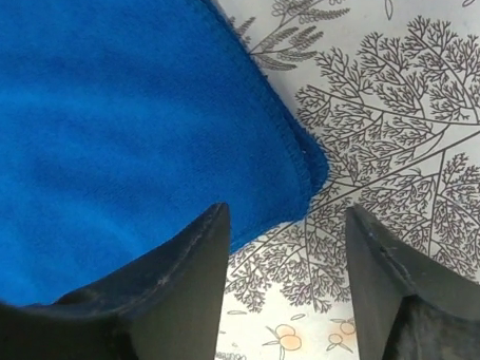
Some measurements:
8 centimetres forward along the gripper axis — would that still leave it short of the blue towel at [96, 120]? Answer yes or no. no
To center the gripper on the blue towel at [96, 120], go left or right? left
